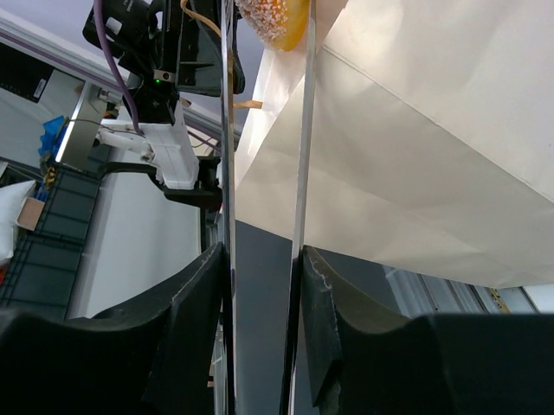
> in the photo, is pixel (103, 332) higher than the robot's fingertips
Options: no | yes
no
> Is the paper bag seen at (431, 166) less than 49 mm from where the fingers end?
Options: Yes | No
No
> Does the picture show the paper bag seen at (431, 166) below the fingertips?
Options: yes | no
no
